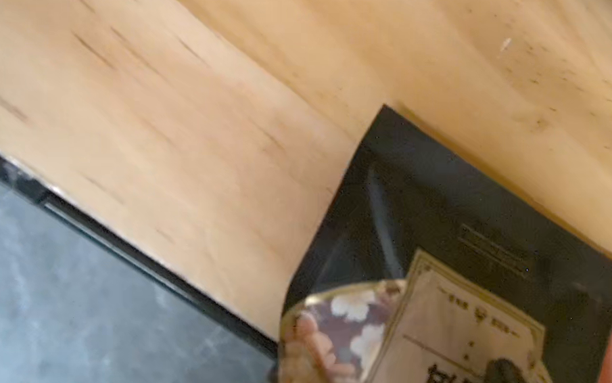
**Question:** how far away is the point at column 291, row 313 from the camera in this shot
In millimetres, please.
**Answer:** 91 mm

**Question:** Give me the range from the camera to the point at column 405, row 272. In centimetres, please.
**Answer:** 9.0 cm

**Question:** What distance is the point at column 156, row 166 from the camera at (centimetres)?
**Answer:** 10.9 cm

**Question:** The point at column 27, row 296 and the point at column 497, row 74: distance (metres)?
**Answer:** 0.123 m

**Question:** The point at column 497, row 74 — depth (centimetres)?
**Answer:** 12.4 cm

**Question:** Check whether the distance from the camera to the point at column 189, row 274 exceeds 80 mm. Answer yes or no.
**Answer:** yes

